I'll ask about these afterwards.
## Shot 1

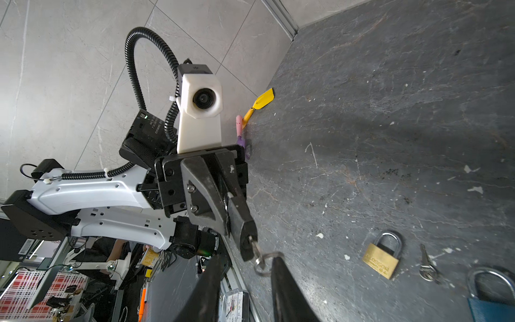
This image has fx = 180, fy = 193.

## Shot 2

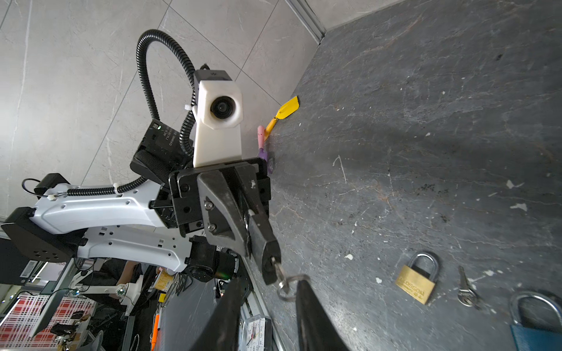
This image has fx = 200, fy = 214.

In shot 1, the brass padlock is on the right.
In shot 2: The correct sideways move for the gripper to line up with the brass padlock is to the right.
